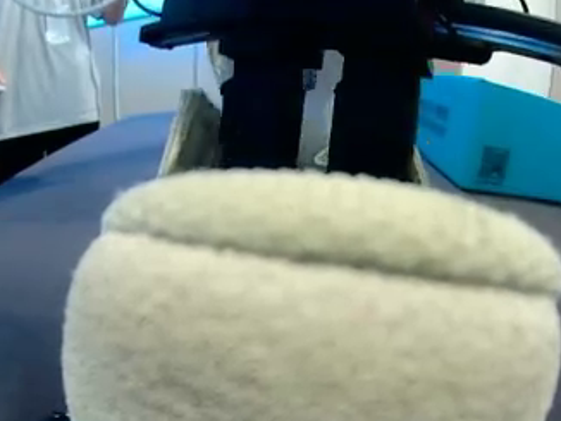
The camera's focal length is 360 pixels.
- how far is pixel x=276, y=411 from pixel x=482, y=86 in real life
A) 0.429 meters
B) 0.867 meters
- A)
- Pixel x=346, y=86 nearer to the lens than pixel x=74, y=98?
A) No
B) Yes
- B)
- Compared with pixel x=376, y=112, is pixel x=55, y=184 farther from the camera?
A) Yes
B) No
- A)
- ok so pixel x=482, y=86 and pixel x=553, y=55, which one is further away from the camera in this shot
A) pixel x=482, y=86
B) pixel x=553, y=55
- A)
